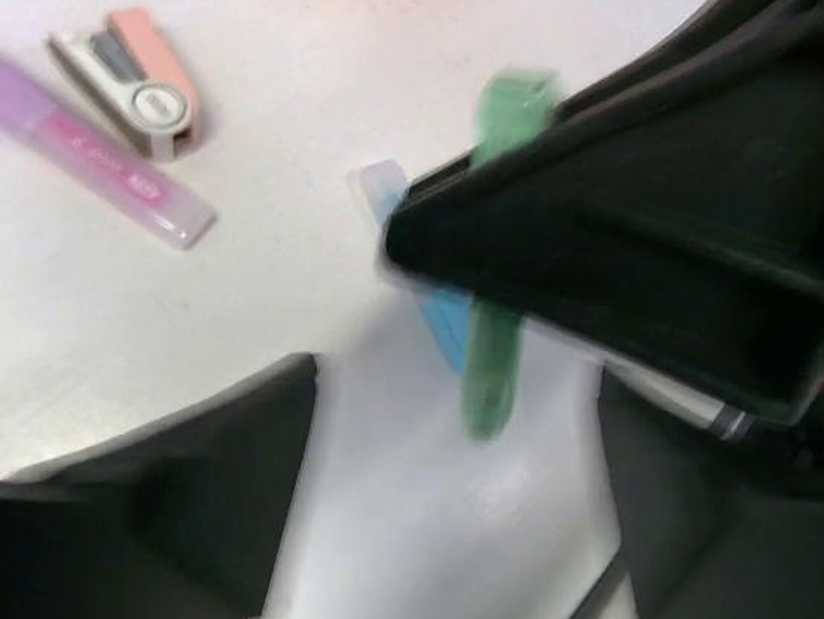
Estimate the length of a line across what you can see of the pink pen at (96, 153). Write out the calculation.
Actual span: about 2.2 cm
Endpoints: (79, 179), (108, 138)
Span in pixels = sqrt((108 - 79)^2 + (179 - 138)^2) = 50 px
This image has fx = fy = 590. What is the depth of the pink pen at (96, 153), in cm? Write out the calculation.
Depth = focal length * actual span / span in pixels = 590 * 2.2 / 50 = 26.0 cm
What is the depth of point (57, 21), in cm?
26.2
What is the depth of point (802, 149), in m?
0.095
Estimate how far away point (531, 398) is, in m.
0.318
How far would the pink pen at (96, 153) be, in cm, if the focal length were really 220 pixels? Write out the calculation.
Depth = focal length * actual span / span in pixels = 220 * 2.2 / 50 = 9.7 cm
